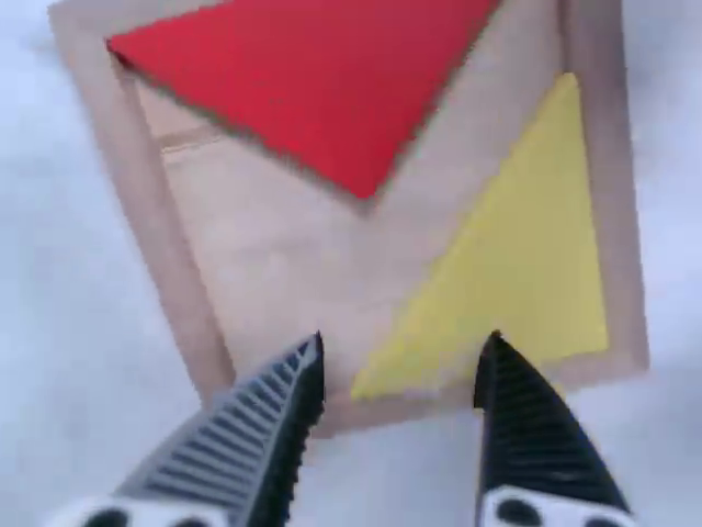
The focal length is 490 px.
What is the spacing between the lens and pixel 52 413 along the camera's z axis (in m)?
0.153

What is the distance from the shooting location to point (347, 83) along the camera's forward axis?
4.66 inches

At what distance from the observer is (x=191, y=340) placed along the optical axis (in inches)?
5.51

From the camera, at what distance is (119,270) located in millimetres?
135

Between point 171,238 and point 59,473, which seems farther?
point 59,473

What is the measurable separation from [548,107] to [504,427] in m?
0.076

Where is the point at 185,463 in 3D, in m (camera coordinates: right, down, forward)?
(-0.028, 0.034, 0.085)

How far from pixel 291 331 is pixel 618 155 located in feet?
0.315

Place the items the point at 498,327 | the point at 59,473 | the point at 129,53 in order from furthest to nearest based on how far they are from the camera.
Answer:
the point at 59,473 → the point at 498,327 → the point at 129,53

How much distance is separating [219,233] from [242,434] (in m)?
0.059

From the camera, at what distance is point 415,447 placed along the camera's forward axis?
0.151 metres

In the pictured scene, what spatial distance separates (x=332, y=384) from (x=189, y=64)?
0.093 meters

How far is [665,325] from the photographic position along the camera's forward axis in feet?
0.443

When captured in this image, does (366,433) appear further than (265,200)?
Yes

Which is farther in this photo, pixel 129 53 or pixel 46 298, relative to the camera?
pixel 46 298

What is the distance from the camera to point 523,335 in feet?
0.454

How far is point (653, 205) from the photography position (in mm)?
125

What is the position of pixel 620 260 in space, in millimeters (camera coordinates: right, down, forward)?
(71, -1, 130)

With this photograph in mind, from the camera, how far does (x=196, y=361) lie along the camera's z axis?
14.2cm

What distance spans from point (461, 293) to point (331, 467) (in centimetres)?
6.9

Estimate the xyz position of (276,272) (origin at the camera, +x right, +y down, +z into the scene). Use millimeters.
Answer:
(-20, 2, 135)

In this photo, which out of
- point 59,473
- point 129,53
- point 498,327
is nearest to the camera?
point 129,53

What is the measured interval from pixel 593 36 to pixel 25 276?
0.157m
